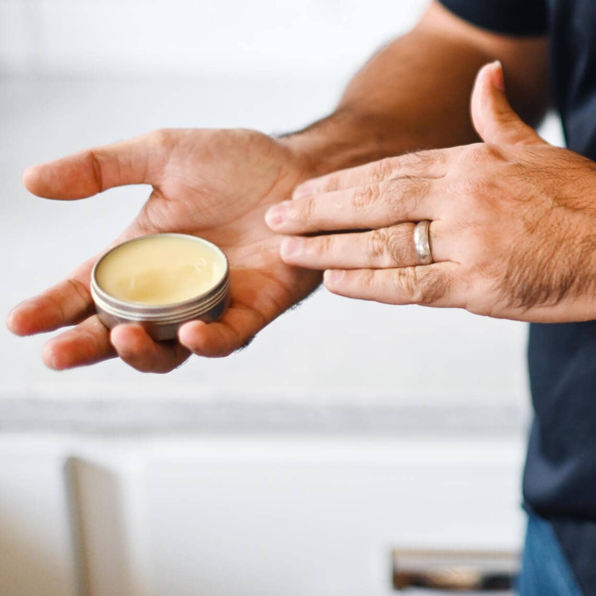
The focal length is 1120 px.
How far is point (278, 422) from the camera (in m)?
0.68
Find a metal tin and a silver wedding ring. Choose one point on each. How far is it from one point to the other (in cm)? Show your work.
Metal tin: pixel (165, 312), depth ~ 55.4 cm
Silver wedding ring: pixel (422, 242), depth ~ 55.0 cm
Difference in the image plane ~ 13.2 cm
Depth difference = 55.4 - 55.0 = 0.4 cm
Total distance = sqrt(difference in the image plane**2 + depth difference**2) = sqrt(13.2**2 + 0.4**2) = 13.2 cm
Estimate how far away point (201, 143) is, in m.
0.64
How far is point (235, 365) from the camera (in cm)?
70.0
